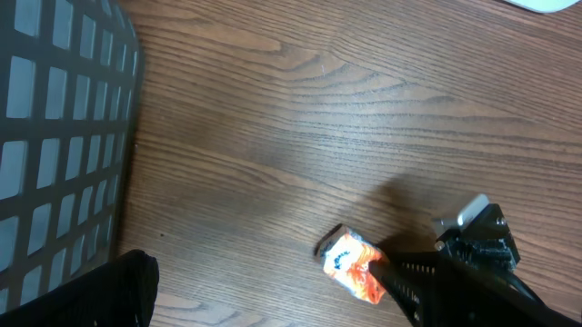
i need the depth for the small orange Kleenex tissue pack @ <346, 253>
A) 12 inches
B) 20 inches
A)
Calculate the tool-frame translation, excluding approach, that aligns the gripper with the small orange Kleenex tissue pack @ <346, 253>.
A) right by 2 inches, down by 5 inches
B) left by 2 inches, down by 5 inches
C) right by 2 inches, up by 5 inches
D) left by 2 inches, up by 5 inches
A)
